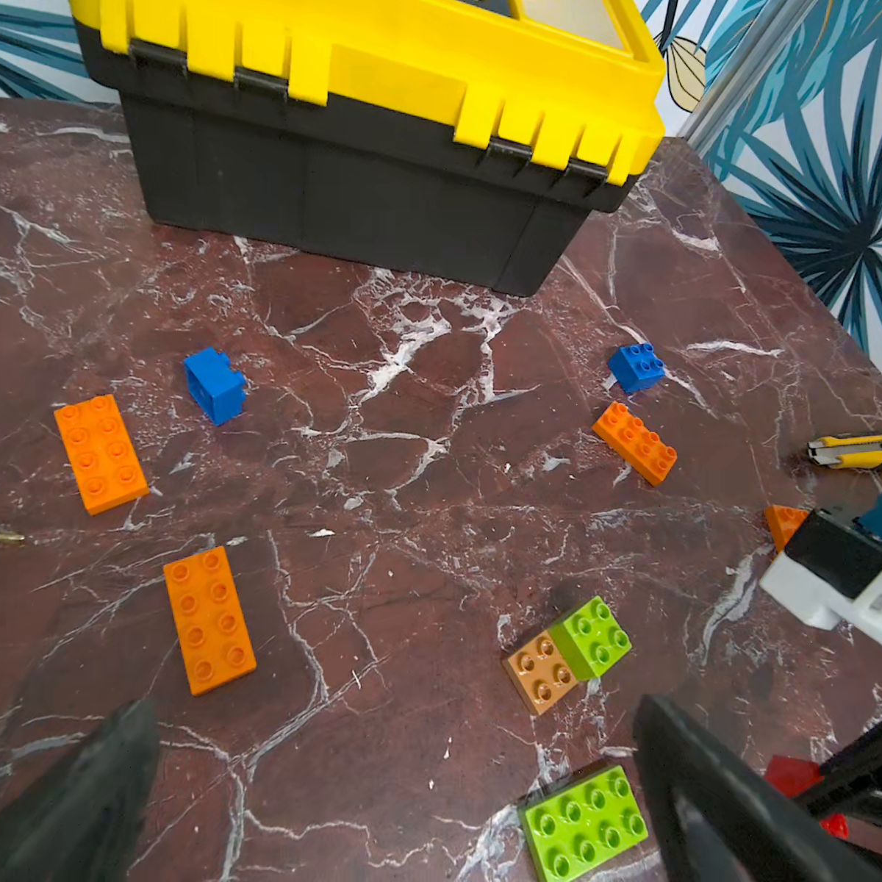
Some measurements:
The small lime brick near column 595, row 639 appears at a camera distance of 28 centimetres.
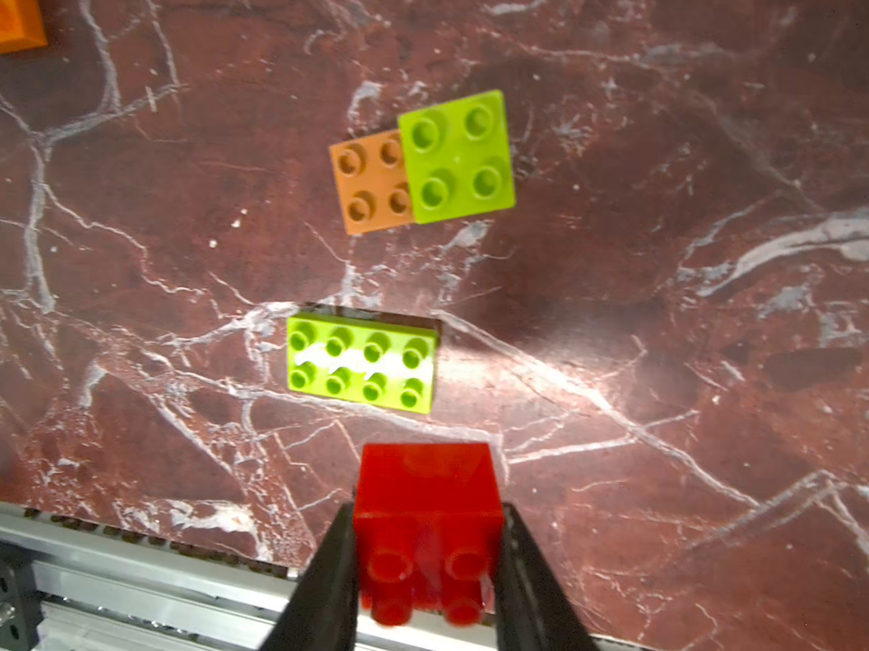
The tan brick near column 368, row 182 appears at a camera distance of 15 centimetres.
